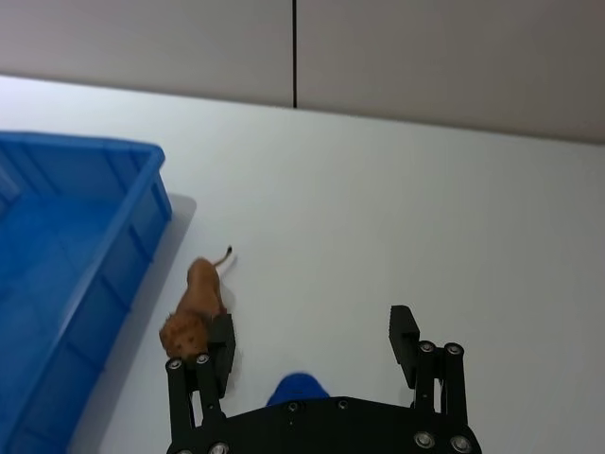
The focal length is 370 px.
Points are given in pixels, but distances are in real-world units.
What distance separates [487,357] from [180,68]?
456 millimetres

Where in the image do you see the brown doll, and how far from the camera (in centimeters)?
(194,306), 23.1 centimeters

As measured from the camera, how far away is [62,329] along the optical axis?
21.0 cm

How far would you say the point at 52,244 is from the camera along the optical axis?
327mm

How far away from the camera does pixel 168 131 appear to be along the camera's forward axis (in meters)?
0.438

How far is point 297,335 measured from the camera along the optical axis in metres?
0.281

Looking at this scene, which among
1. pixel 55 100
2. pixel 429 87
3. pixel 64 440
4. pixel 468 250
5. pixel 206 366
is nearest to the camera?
pixel 206 366

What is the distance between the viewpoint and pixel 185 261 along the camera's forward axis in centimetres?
32.3

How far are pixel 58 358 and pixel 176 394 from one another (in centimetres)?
11.6

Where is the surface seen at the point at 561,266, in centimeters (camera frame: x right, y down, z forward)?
(22.8, 3.4, 32.2)

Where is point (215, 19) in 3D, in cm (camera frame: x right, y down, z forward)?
(-9.5, -23.2, 41.1)

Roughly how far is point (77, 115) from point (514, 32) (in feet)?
1.626

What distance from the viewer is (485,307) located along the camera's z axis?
29.7 cm

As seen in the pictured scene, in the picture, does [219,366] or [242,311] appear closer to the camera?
[219,366]

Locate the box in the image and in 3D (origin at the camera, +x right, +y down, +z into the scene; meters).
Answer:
(77, 246), at (-0.198, 0.017, 0.327)

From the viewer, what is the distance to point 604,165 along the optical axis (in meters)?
0.402

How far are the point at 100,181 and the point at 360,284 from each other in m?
0.253

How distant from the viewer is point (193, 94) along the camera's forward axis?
488mm

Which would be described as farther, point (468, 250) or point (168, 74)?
point (168, 74)
